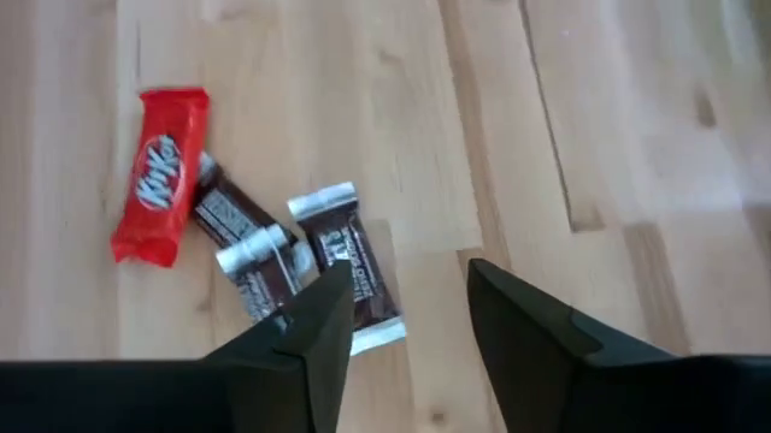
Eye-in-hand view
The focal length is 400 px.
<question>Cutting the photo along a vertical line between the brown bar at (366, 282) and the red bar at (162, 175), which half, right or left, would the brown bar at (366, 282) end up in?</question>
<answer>right</answer>
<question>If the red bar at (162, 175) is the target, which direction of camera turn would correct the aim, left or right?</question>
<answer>left</answer>
